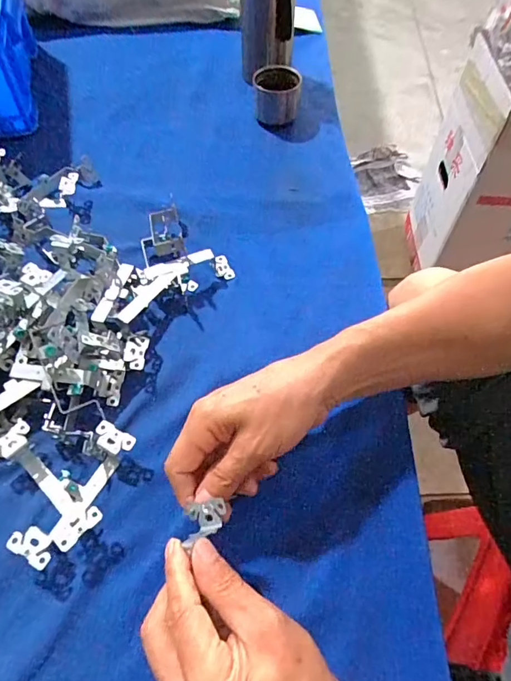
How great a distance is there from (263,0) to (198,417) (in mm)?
485

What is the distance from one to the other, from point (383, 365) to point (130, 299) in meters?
0.240

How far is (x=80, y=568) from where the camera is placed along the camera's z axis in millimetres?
325

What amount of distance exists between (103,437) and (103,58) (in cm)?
58.6

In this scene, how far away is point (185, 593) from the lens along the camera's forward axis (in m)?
0.254

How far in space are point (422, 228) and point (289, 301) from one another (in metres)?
0.848

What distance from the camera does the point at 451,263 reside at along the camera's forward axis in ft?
3.454

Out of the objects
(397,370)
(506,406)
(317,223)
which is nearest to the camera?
(397,370)

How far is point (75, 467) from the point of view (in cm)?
36.2

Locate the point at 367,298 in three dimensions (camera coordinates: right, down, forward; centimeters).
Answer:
(11.6, -4.3, 45.8)

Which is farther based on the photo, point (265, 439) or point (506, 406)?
point (506, 406)

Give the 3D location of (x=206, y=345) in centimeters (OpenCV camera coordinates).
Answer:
(-4.7, 0.5, 42.8)

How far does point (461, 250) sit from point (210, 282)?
77.9 cm

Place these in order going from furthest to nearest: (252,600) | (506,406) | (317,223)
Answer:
1. (317,223)
2. (506,406)
3. (252,600)

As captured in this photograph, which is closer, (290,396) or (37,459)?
(290,396)

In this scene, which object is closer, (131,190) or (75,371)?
(75,371)

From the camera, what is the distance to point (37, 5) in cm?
67.8

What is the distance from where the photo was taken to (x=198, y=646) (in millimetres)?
233

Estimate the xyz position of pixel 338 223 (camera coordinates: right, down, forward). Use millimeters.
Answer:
(96, -135, 510)

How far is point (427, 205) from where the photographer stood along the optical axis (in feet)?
3.665

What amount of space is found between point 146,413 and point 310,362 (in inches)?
6.22

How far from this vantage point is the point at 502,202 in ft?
3.006

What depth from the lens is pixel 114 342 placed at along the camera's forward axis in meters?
0.386
